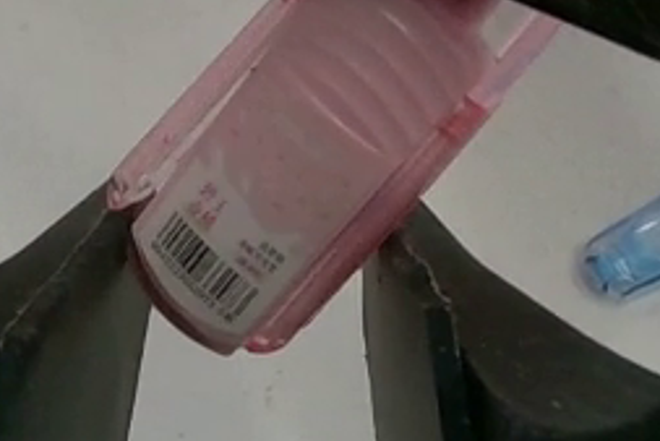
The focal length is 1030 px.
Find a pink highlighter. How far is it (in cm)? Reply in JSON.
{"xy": [314, 131], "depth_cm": 10.7}
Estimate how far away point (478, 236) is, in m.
0.329
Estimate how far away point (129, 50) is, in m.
0.383
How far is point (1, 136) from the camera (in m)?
0.372
